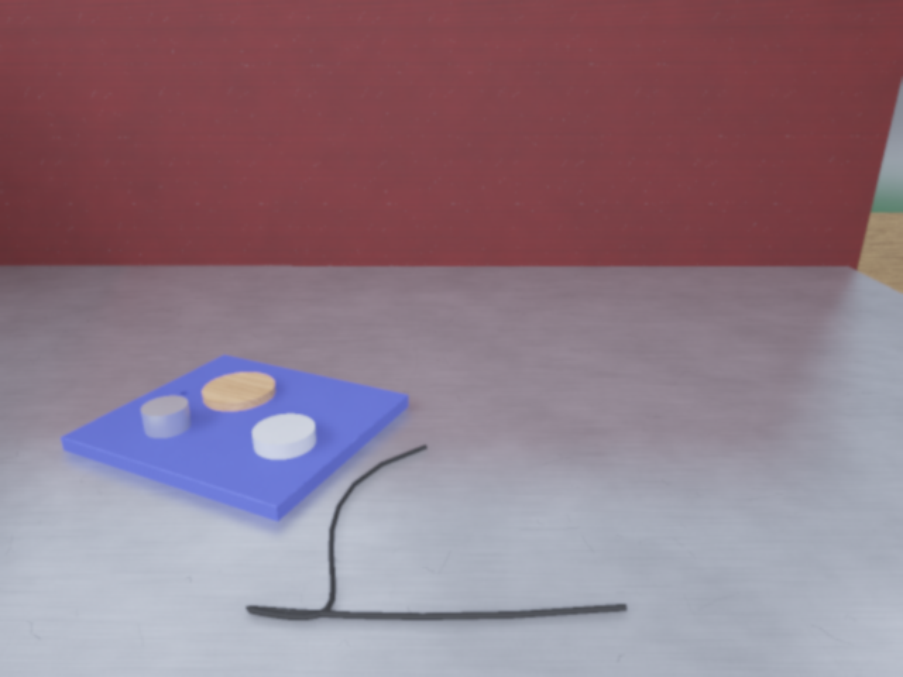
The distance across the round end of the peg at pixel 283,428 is 1.5 inches.
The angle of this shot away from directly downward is 68°.
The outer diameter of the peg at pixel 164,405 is 1.1 inches.
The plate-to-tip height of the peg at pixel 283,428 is 0.4 inches.
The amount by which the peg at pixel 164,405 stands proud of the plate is 0.6 inches.
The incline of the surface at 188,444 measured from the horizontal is 0°.
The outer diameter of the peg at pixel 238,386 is 1.9 inches.
